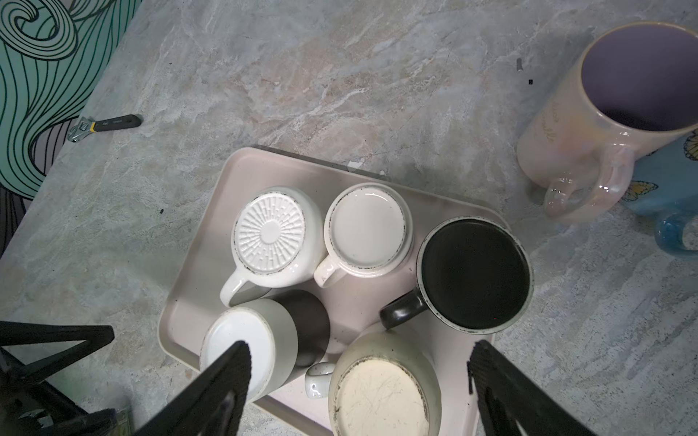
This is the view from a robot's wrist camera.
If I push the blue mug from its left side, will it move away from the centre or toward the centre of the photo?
away from the centre
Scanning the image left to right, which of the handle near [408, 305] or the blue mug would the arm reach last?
the blue mug
